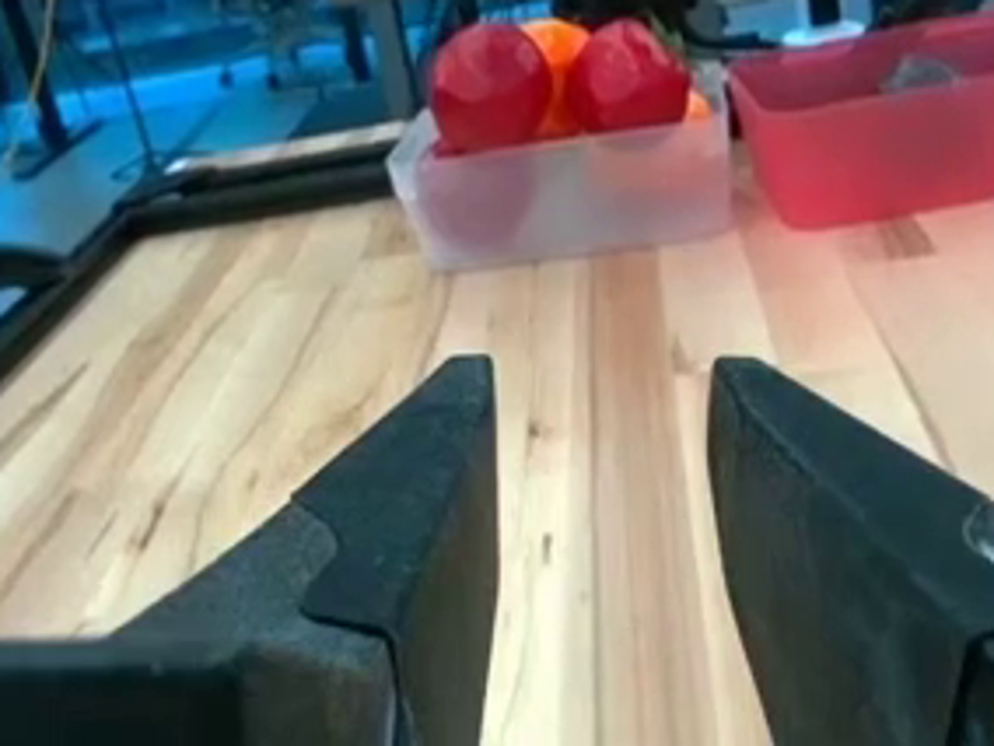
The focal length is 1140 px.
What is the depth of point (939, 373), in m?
0.440
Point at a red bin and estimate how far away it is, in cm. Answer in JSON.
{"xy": [862, 152], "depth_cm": 56.5}
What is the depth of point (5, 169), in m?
3.899
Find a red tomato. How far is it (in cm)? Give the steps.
Pixel: (491, 68)
Edges: (491, 22), (491, 148)
Apparent size = 148 − 22 = 126 px
Physical size ≈ 6.5 cm
Distance = focal length × physical size / apparent size = 1140 × 6.5 / 126 = 58.8 cm
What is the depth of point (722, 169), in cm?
58.5
